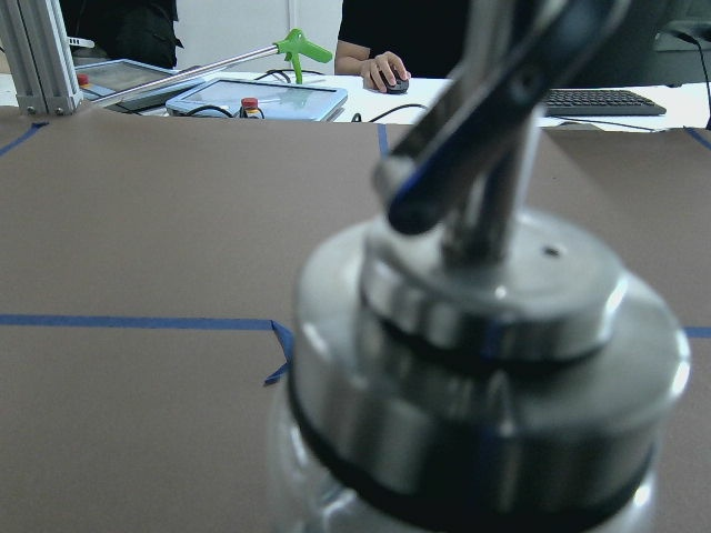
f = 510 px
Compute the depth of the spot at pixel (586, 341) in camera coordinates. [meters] 0.153 m
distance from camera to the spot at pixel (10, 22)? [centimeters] 55.6 cm
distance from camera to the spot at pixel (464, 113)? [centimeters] 12.9 cm
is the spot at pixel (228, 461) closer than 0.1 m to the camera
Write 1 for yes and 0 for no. 0
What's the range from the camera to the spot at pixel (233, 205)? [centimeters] 45.2 cm
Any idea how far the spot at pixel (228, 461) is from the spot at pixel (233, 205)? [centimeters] 26.2 cm
